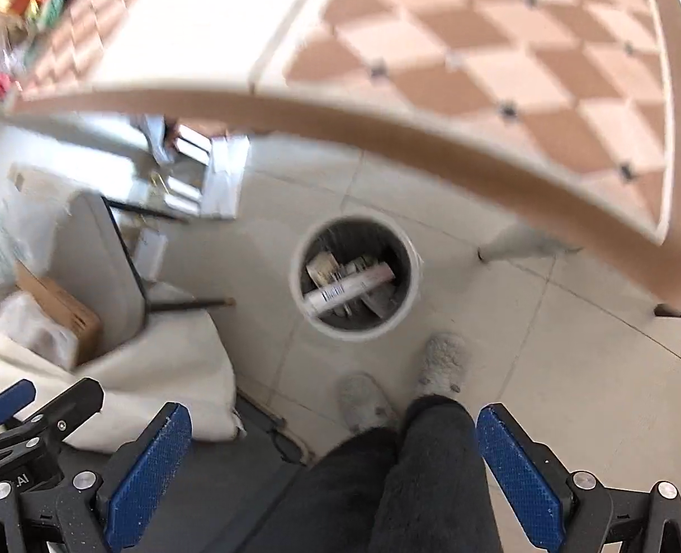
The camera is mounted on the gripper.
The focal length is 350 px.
- nearer item, the spot at pixel (147, 213) vs the spot at pixel (114, 331): The spot at pixel (114, 331)
- the spot at pixel (263, 439) rearward offset from the spot at pixel (69, 241): 23.6 cm
- Euclidean distance the spot at pixel (237, 534) to the long white box located at (347, 287): 56.7 cm
- distance from the spot at pixel (114, 331) to the spot at pixel (69, 241): 26.7 cm
- distance the spot at pixel (190, 202) to the spot at pixel (263, 439): 74.3 cm
- distance from camera to the long white box located at (347, 287): 69.1 cm
